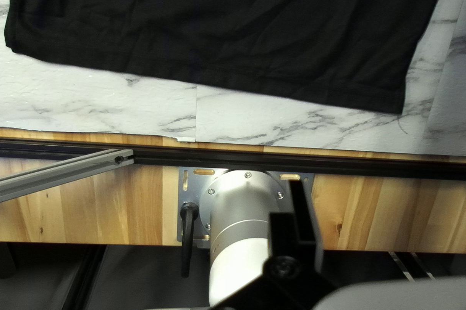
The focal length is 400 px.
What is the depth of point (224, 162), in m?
0.537
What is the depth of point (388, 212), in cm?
60.9
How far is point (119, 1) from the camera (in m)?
0.439
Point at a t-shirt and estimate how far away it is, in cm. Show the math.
Location: (307, 40)
Edge pixels: (8, 46), (415, 46)
Apparent span = 415 − 8 = 407 px
Physical span ≈ 47.1 cm
Depth = focal length × physical span ÷ apparent span = 400 × 47.1 ÷ 407 = 46.3 cm
